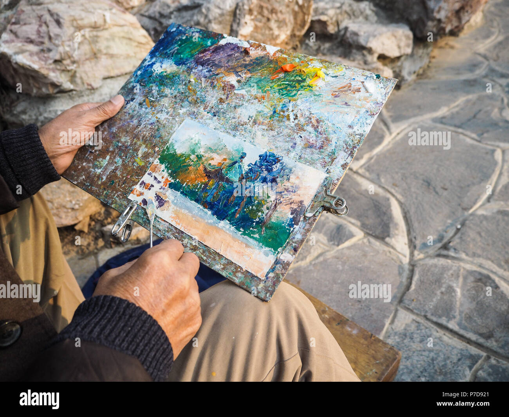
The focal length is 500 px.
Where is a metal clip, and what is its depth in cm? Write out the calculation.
Position in the image: (327, 202)
Opposite edges: (312, 202), (345, 203)
Span in pixels = √((345 - 312)² + (203 - 202)²) = 33 px
Real span ≈ 3.6 cm
Distance from the camera = focal length × real span / span in pixels = 500 × 3.6 / 33 = 54.5 cm
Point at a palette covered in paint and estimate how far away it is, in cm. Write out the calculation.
Position in the image: (230, 148)
Opposite edges: (72, 181), (378, 113)
Span in pixels = √((378 - 72)² + (181 - 113)²) = 313 px
Real span ≈ 37.1 cm
Distance from the camera = focal length × real span / span in pixels = 500 × 37.1 / 313 = 59.3 cm
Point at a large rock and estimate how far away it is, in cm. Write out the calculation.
Position in the image: (381, 38)
Opposite edges: (345, 32), (412, 43)
Span in pixels = √((412 - 345)² + (43 - 32)²) = 68 px
Real span ≈ 17.3 cm
Distance from the camera = focal length × real span / span in pixels = 500 × 17.3 / 68 = 127.2 cm
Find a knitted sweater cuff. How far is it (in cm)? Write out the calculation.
Position in the image: (122, 332)
Opposite edges: (76, 309), (172, 356)
Span in pixels = √((172 - 76)² + (356 - 309)²) = 107 px
Real span ≈ 9.8 cm
Distance from the camera = focal length × real span / span in pixels = 500 × 9.8 / 107 = 45.8 cm
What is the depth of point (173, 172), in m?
0.599
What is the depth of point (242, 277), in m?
0.537
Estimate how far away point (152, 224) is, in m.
0.580
